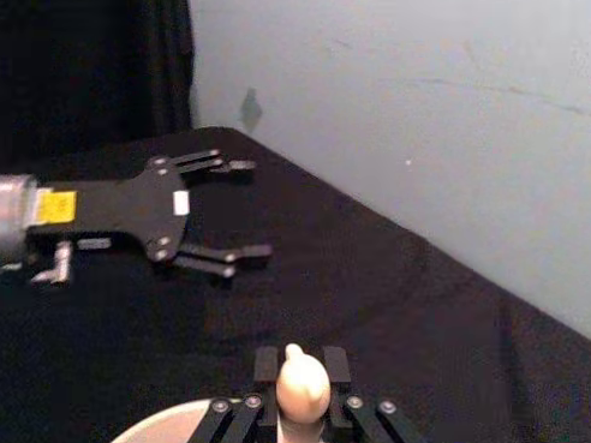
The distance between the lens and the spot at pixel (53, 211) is 28.7 centimeters.
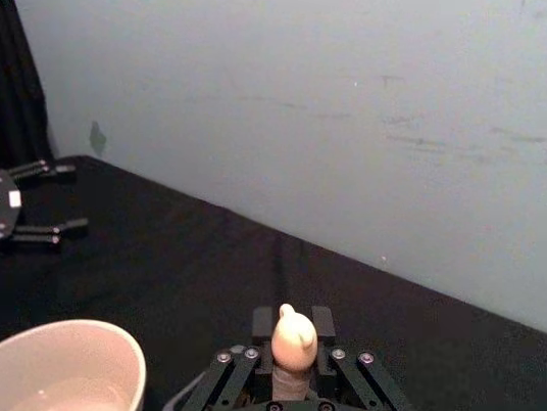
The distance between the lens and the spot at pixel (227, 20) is 48.7 centimeters.
